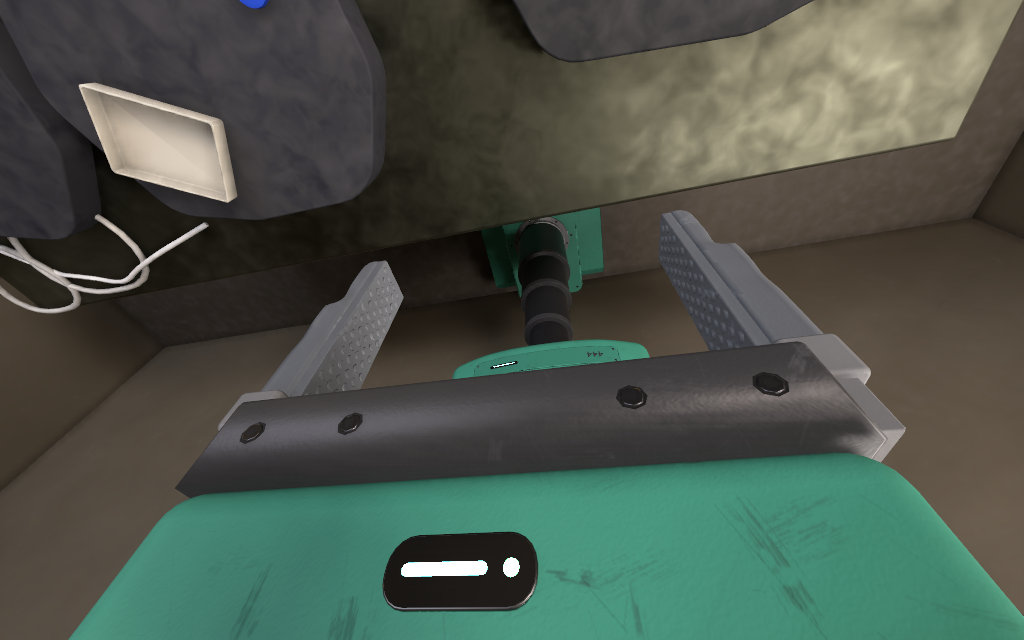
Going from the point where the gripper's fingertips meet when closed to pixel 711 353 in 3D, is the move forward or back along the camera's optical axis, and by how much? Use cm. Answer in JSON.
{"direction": "back", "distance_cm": 8.8}

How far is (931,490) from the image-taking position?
0.783 meters

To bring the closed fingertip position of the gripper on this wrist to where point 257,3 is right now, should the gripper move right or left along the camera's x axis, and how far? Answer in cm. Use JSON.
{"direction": "left", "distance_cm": 33.5}

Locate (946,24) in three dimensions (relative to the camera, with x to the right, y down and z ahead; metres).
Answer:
(0.630, -0.429, 0.524)

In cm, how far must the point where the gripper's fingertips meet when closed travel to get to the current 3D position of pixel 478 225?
61.5

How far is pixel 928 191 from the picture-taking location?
4.574 ft

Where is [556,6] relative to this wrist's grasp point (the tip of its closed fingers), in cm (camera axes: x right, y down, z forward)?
(5.7, -39.7, 33.6)

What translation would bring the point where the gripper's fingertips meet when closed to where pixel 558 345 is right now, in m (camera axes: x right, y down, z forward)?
(0.082, 0.072, 0.510)

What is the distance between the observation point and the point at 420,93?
0.597 metres

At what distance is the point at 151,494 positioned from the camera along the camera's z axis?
48.57 inches

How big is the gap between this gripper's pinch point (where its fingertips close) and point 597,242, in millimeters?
1348

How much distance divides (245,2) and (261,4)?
0.020 meters

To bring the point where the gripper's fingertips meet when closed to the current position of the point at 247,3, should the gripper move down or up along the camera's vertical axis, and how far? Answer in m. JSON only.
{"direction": "up", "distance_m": 0.388}

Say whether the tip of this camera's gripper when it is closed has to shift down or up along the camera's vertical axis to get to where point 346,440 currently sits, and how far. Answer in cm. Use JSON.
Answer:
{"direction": "down", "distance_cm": 4.7}

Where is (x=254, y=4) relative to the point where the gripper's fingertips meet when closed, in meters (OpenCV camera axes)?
(-0.340, -0.387, 0.321)

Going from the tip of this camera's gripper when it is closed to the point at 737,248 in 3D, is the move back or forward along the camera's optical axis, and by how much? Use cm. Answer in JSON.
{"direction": "back", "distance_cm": 4.3}

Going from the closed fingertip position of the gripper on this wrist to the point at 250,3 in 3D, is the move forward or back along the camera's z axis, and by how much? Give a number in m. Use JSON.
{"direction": "forward", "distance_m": 0.321}

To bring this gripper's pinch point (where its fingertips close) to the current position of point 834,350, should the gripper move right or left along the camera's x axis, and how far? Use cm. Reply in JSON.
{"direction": "right", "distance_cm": 6.0}
